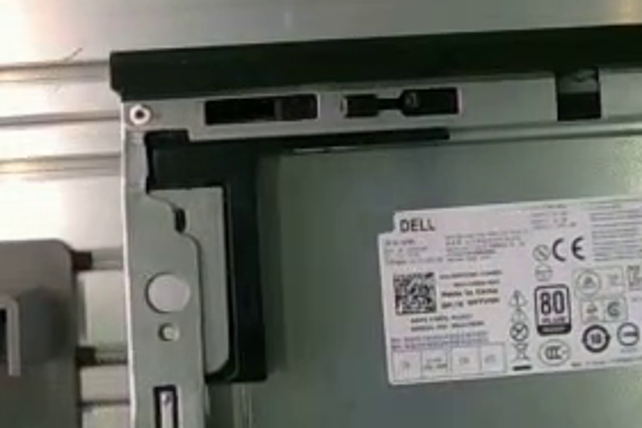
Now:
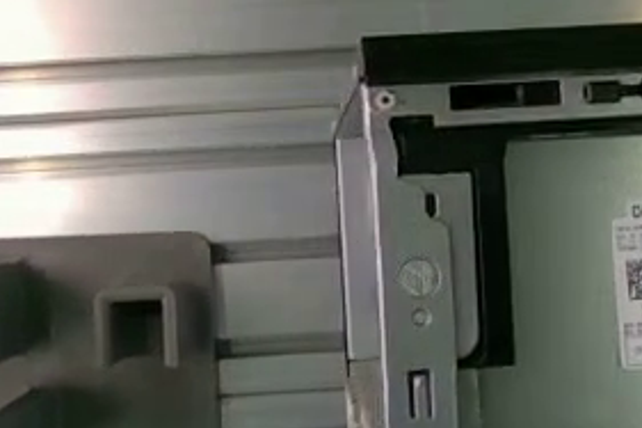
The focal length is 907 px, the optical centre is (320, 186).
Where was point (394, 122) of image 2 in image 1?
[148, 137]
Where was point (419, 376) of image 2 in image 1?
[165, 392]
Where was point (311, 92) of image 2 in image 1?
hidden
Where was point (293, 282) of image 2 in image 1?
hidden
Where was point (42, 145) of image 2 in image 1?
out of view
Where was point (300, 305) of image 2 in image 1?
hidden
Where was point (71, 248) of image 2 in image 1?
out of view
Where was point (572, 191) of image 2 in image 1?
[338, 205]
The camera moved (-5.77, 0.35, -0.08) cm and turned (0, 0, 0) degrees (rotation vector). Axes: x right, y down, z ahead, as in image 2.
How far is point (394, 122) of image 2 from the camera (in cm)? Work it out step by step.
In image 1: (148, 137)
Lens distortion: small
Corrected for the turn = (148, 137) rotated by (0, 0, 0) degrees = (148, 137)
Shift in x = 148 − 394 = -246 px
Pixels from centre = 148 − 320 = -172 px
Depth = (focal length × move right − pixels from centre × move ahead) ÷ shift = (907 × (-5.77) − (-172) × (-0.08)) ÷ (-246) = (-5233.39 − 13.76) ÷ (-246) = -5247.15 ÷ (-246) = 21.3 cm
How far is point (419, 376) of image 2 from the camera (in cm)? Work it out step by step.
In image 1: (165, 392)
Lens distortion: small
Corrected for the turn = (165, 392) rotated by (0, 0, 0) degrees = (165, 392)
Shift in x = 165 − 419 = -254 px
Pixels from centre = 165 − 320 = -155 px
Depth = (focal length × move right − pixels from centre × move ahead) ÷ shift = (907 × (-5.77) − (-155) × (-0.08)) ÷ (-254) = (-5233.39 − 12.4) ÷ (-254) = -5245.79 ÷ (-254) = 20.7 cm
